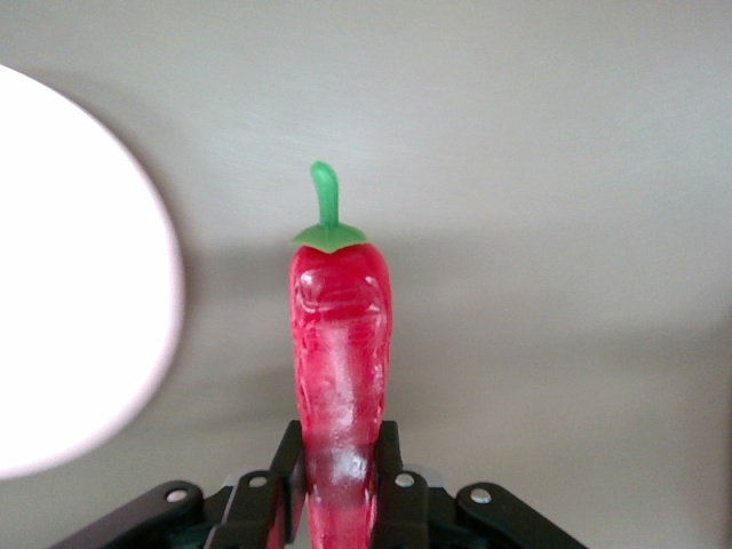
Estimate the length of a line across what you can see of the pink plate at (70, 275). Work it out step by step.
Actual size ≈ 16.7 cm
Opposite edges: (92, 117), (92, 448)
Size in the image = 448 − 117 = 331 px
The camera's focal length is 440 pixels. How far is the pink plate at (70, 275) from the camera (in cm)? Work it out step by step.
Depth = focal length × actual size / size in the image = 440 × 16.7 / 331 = 22.2 cm
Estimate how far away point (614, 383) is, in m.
0.277
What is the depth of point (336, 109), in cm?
23.1
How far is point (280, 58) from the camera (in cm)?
22.4
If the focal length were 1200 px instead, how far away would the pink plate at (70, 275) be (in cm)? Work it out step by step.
Depth = focal length × actual size / size in the image = 1200 × 16.7 / 331 = 60.5 cm
